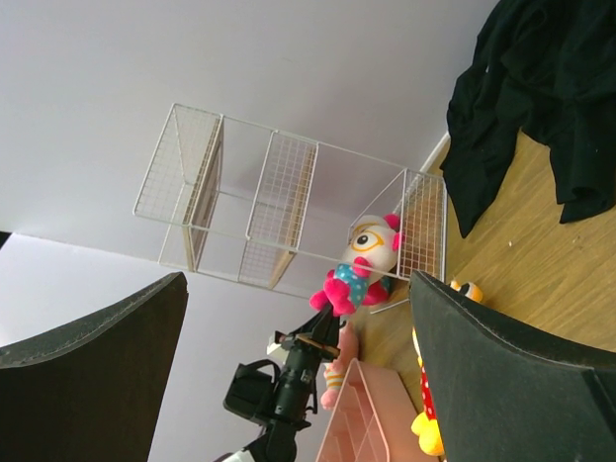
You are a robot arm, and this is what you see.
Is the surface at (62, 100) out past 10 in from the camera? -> Yes
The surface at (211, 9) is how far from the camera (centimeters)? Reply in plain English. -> In camera coordinates, the surface at (211, 9) has a depth of 61.5 cm.
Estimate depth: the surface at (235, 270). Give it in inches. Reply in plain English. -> Looking through the camera, the surface at (235, 270) is about 44.1 in away.
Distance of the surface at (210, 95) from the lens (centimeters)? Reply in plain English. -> Along the camera's viewing axis, the surface at (210, 95) is 72.8 cm out.
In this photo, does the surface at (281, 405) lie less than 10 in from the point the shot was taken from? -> No
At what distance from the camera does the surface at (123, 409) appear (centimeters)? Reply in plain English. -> The surface at (123, 409) is at a depth of 10.0 cm.
